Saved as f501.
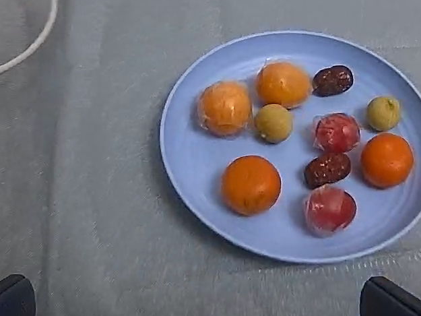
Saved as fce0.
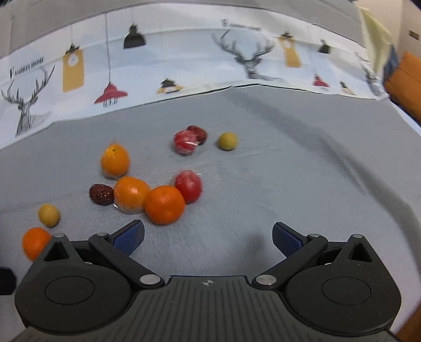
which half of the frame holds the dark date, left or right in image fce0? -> left
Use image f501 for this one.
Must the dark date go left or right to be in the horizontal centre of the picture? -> left
